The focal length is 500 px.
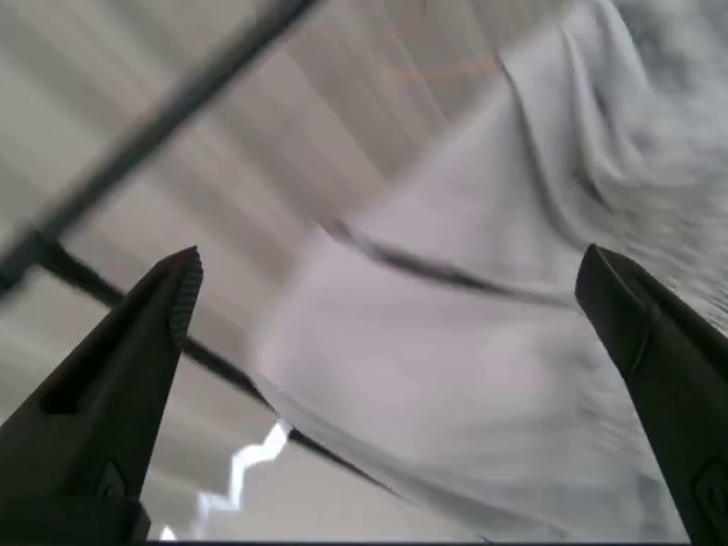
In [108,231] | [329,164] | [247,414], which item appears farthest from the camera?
[247,414]

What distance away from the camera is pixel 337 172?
1.196 meters

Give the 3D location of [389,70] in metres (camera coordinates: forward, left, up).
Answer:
(1.116, -0.059, 0.462)

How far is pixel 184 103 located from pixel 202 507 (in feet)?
4.874

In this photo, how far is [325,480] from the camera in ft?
4.753

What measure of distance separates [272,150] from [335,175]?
6.90 inches

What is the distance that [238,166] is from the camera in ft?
3.527

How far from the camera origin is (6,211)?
917mm

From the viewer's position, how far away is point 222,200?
1.102m

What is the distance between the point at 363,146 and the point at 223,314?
0.554 meters

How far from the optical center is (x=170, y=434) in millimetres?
1359

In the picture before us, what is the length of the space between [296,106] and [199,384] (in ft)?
2.513

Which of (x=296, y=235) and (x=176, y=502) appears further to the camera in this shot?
(x=176, y=502)

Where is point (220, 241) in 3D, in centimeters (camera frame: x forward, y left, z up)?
(114.9, 33.6, 7.3)

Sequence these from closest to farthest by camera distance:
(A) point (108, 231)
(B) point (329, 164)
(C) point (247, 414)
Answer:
(A) point (108, 231)
(B) point (329, 164)
(C) point (247, 414)

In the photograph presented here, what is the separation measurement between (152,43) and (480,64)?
0.751 m

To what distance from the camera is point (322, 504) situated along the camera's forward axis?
1414 mm

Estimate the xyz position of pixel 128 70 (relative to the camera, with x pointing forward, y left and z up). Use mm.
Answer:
(894, 437, 376)

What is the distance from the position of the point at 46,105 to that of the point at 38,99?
0.015 meters

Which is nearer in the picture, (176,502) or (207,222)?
(207,222)

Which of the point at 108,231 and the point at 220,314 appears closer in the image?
the point at 108,231

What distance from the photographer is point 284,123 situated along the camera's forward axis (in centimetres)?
107.9

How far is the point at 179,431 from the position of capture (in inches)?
54.26
